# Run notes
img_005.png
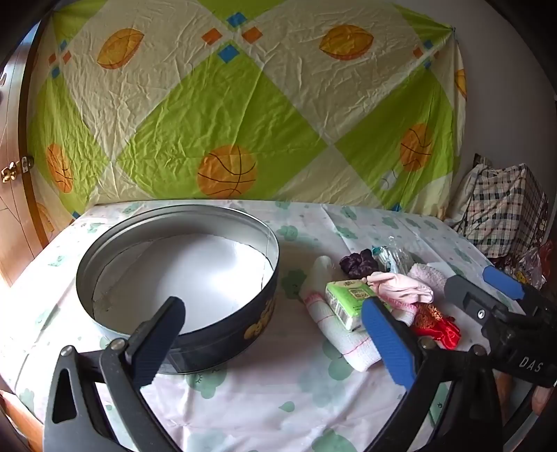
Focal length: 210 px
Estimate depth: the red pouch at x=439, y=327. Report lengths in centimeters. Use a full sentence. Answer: The camera sees the red pouch at x=439, y=327 at a depth of 18.9 cm.
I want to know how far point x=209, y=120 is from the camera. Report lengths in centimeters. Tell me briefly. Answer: Point x=209, y=120 appears at a camera distance of 40.6 cm.
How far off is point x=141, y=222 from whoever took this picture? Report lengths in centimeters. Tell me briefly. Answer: In camera coordinates, point x=141, y=222 has a depth of 31.0 cm.
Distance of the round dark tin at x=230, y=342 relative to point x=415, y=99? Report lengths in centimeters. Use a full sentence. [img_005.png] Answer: The distance from point x=415, y=99 to the round dark tin at x=230, y=342 is 70.2 cm.
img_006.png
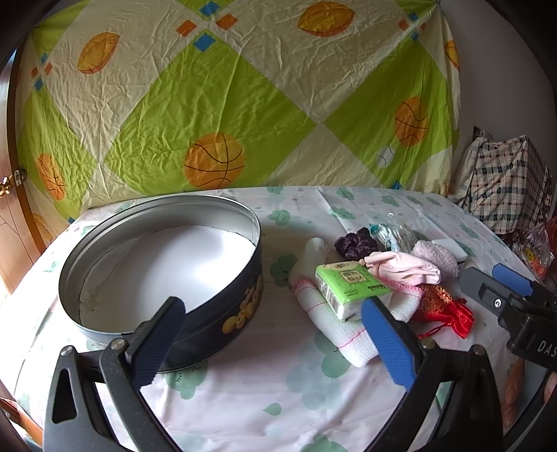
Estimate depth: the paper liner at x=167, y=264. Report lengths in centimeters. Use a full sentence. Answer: The scene depth at the paper liner at x=167, y=264 is 27.2 cm.
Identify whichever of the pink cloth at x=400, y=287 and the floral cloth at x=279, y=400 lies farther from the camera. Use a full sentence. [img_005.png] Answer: Given the pink cloth at x=400, y=287 and the floral cloth at x=279, y=400, the farther one from the lens is the pink cloth.
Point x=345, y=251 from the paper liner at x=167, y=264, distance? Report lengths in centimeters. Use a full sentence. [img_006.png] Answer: Point x=345, y=251 and the paper liner at x=167, y=264 sit about 25.0 cm from each other.
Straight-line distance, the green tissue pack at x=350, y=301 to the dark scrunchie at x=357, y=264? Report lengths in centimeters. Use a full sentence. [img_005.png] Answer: The distance of the green tissue pack at x=350, y=301 from the dark scrunchie at x=357, y=264 is about 12.7 cm.
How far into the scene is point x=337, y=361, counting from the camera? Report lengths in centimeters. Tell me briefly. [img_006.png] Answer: The camera sees point x=337, y=361 at a depth of 16.4 cm.
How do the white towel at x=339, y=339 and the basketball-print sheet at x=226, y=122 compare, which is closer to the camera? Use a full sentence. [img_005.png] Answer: Of the white towel at x=339, y=339 and the basketball-print sheet at x=226, y=122, nearest the camera position is the white towel.
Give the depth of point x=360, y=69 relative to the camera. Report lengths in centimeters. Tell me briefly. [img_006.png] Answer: Looking through the camera, point x=360, y=69 is about 35.5 cm away.
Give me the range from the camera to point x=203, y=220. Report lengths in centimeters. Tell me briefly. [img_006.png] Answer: Point x=203, y=220 sits 34.7 cm from the camera.
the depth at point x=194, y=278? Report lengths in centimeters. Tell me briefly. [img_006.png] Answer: Point x=194, y=278 has a depth from the camera of 25.2 cm.
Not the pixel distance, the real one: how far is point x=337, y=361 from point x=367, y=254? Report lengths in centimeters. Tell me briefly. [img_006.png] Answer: Point x=337, y=361 and point x=367, y=254 are 15.2 cm apart.
